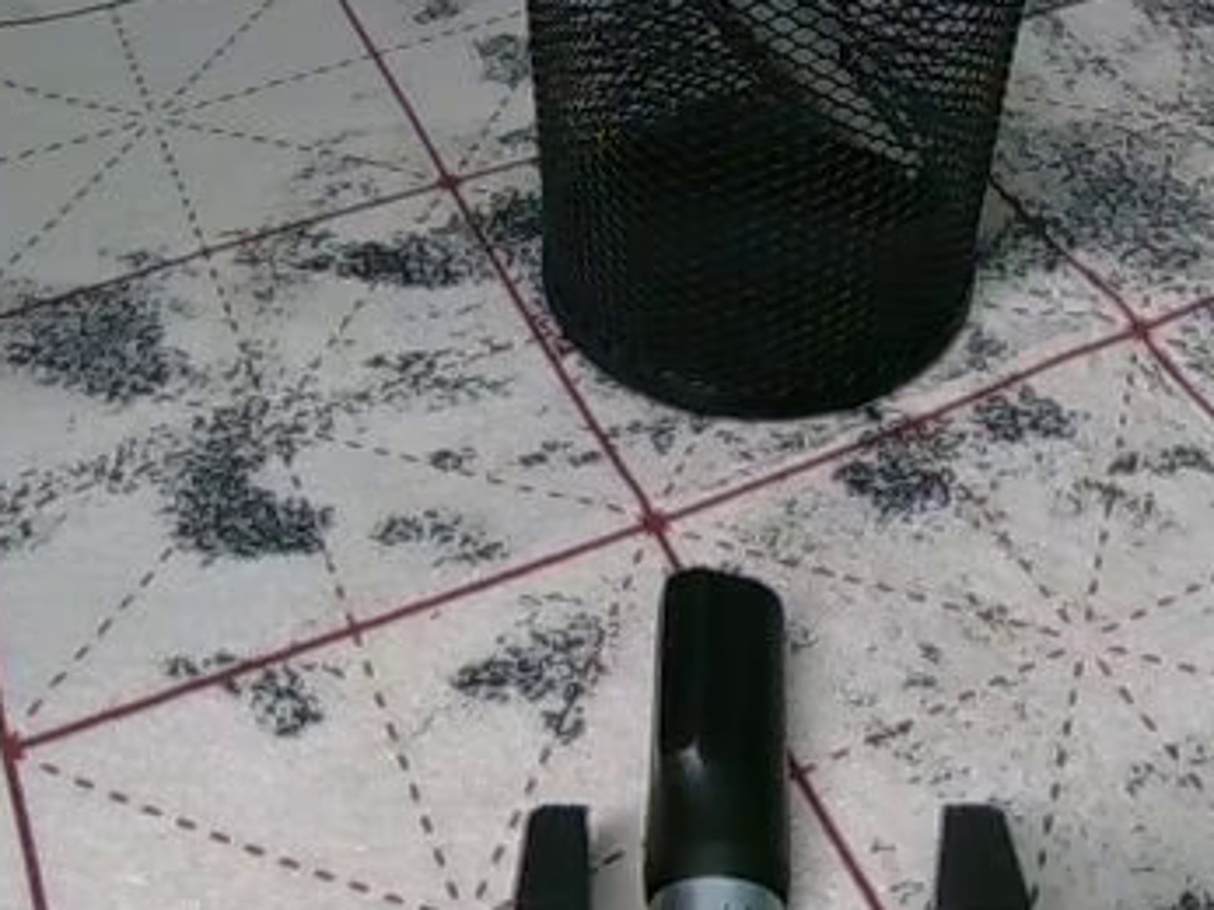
* **the black cap at pixel column 722, row 649 observed depth:** 190mm
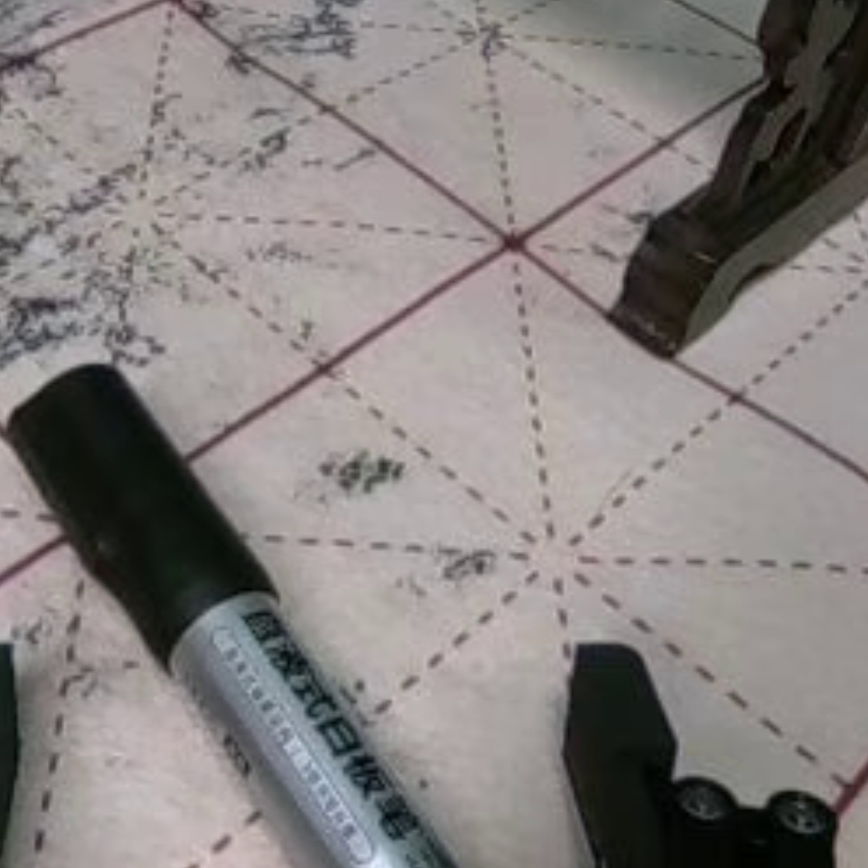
* **the black cap at pixel column 124, row 495 observed depth:** 194mm
